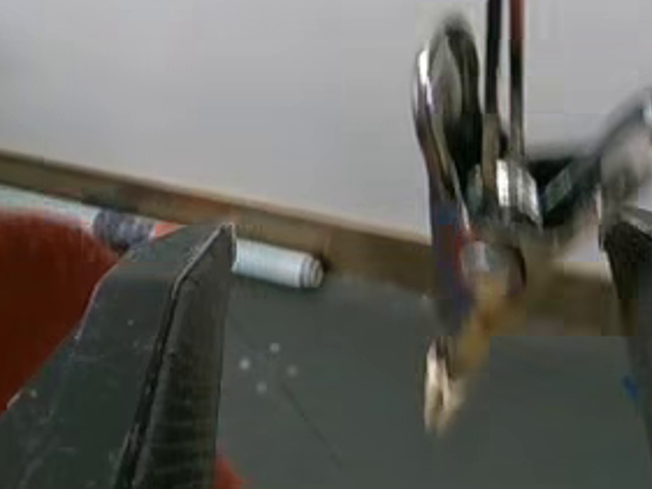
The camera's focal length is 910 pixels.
[request] Can you tell how far point (632, 323) is from the camera?
A: 225 mm
B: 102 mm
C: 494 mm
D: 1086 mm
[reply] B
[request] Give the depth of point (200, 288) relative to the camera.
A: 51 mm
B: 145 mm
C: 86 mm
D: 245 mm
[reply] C
[request] Estimate depth: point (636, 283).
A: 99 mm
B: 186 mm
[reply] A
[request] What distance is point (119, 371) from the camera at?
A: 37 mm
B: 72 mm
C: 142 mm
[reply] B
[request] What is the distance between the camera and point (75, 378)?
A: 72 mm
B: 302 mm
C: 148 mm
D: 35 mm
[reply] A
[request] Tell me how far into the scene point (172, 281) sits, measured from the camera.
A: 57 mm
B: 82 mm
C: 118 mm
D: 40 mm
[reply] B
